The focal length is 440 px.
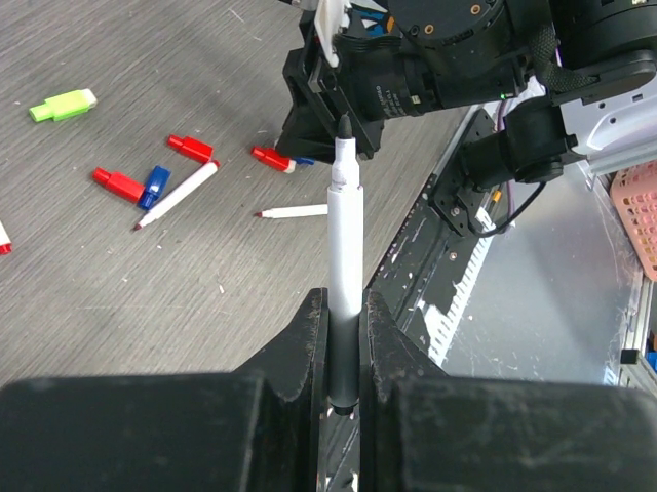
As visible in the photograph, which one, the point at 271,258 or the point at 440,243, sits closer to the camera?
the point at 271,258

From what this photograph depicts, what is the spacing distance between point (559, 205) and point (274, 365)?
0.746 meters

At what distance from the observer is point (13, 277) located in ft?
0.932

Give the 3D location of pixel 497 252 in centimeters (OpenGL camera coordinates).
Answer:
(22.7, -0.9, -58.6)

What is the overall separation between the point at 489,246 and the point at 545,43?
1.227ft

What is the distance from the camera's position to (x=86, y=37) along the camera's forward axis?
336 mm

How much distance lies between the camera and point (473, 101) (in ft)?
0.938

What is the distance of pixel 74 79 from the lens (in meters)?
0.325

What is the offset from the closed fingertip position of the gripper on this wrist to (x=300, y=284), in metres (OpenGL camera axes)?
(-0.029, -0.016, -0.254)

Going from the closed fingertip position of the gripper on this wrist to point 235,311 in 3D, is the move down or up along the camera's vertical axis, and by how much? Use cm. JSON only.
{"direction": "down", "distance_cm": 3.4}

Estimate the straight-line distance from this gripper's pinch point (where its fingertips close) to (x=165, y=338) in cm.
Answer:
22.3

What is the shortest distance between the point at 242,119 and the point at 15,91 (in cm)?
16.4

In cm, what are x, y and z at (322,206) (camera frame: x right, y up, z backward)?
(-0.5, 3.8, -42.6)

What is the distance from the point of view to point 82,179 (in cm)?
31.7

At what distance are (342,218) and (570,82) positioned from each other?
0.208m

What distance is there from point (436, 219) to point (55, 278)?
389 mm

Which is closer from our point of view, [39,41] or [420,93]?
[420,93]

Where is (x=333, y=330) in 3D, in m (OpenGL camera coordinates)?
(0.001, -0.020, -0.104)

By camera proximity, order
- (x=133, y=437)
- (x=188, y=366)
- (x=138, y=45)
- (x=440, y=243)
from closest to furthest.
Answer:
1. (x=133, y=437)
2. (x=188, y=366)
3. (x=138, y=45)
4. (x=440, y=243)

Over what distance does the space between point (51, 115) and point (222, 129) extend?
4.95 inches

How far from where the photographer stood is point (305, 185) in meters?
0.427

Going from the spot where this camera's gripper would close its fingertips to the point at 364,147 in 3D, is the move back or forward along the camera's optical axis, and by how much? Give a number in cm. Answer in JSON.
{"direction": "forward", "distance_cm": 18.1}

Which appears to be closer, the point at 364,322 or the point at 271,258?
the point at 364,322

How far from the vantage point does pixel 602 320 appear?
724 millimetres

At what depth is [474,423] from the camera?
3.2 centimetres

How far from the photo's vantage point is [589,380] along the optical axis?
66.3 cm

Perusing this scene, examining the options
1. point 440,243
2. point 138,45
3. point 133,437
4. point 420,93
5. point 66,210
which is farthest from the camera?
point 440,243
